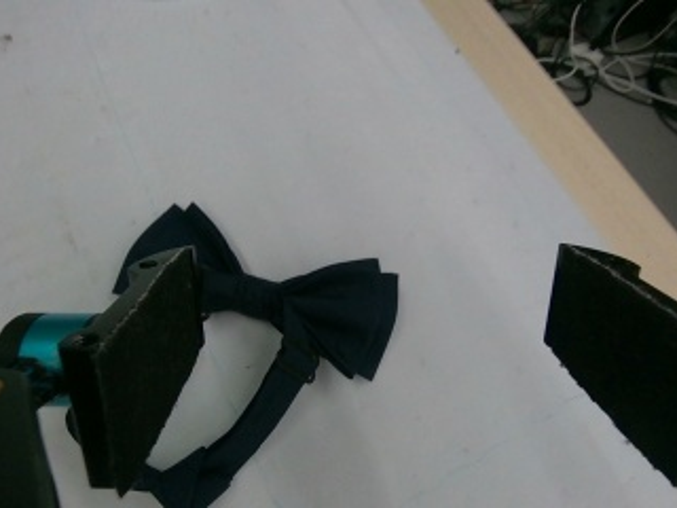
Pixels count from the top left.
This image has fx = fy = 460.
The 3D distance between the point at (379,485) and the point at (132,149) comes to 7.7 inches.
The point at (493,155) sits 10.3 inches from the camera.
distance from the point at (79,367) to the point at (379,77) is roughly 10.0 inches
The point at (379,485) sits 7.3 inches from the camera.
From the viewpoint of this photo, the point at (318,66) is 10.7 inches away.
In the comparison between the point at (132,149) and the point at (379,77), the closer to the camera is the point at (132,149).
